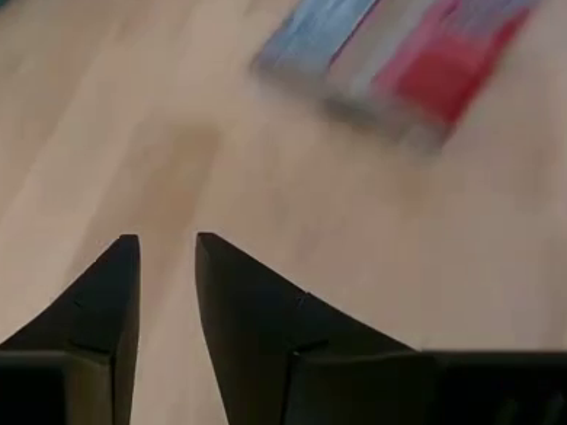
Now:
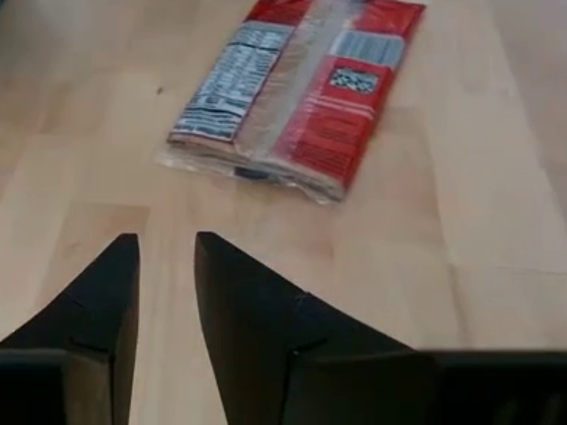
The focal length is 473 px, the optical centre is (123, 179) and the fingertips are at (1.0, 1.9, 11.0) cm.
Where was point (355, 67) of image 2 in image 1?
[482, 1]
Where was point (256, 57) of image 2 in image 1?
out of view
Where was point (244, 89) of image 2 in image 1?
[347, 15]
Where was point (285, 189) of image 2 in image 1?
[376, 127]
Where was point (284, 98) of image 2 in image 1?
[392, 27]
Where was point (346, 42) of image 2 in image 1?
out of view
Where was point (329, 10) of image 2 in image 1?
out of view
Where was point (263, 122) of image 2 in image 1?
[364, 52]
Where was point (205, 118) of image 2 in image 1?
[298, 43]
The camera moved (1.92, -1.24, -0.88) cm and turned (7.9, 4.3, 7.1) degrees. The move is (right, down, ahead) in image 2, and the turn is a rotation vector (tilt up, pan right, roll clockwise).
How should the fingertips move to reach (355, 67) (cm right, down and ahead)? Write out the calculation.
Match in image 1: (482, 1)
Lens distortion: small
With the camera's turn undone = (482, 1) rotated by (-7.9, -4.3, -7.1) degrees = (397, 42)
Shift in x = 397 - 355 = 42 px
Pixels from centre = 397 - 123 = 274 px
Depth = (focal length * move right - pixels from centre * move ahead) / shift = (473 * 1.92 - 274 * (-0.88)) / 42 = (908.16 - (-241.12)) / 42 = 1149.28 / 42 = 27.4 cm
Right of the camera ≈ 13.6 cm
Down from the camera ≈ -6.5 cm
Offset = (right, down, depth) - fingertips = (13.6, -6.5, 27.4) - (1.0, 1.9, 11.0) = (12.6, -8.4, 16.4) cm
Is that point where the fingertips would close? no
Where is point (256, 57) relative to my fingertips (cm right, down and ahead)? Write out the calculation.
Match in image 1: out of view, so can't triangulate
Depth by eye ≈ 29.9 cm
Right of the camera = (x - centre x) * depth / focal length = (256 - 123) * 29.9 / 473 = 8.4 cm
Down from the camera = (y - centre y) * depth / focal length = (57 - 179) * 29.9 / 473 = -7.7 cm
Offset = (right, down, depth) - fingertips = (8.4, -7.7, 29.9) - (1.0, 1.9, 11.0) = (7.4, -9.6, 18.9) cm
Is that point where the fingertips would close? no
